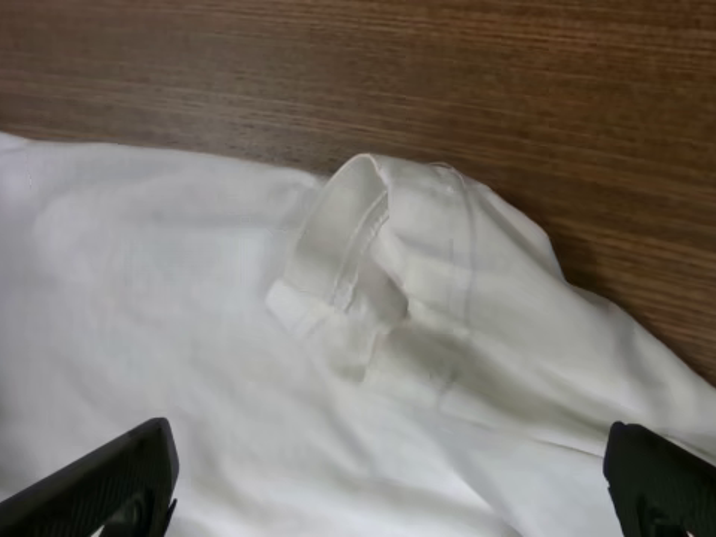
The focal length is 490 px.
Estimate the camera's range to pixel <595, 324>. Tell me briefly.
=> Roughly 0.143 m.
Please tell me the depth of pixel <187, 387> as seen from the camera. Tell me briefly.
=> It's roughly 0.200 m from the lens.
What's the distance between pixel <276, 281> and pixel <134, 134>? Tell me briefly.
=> The distance is about 0.093 m.
